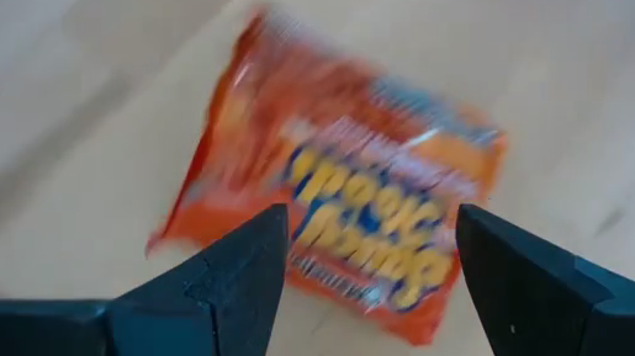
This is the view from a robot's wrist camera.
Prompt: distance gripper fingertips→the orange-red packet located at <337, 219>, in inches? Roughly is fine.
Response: 3in

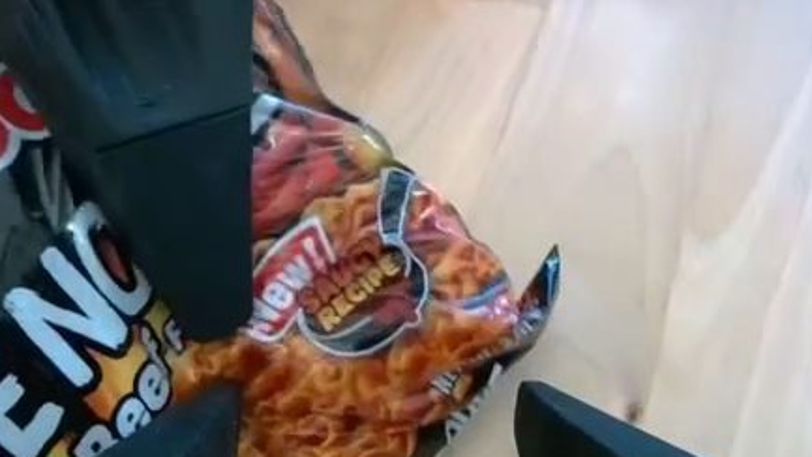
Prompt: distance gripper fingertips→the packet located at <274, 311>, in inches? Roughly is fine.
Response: 1in

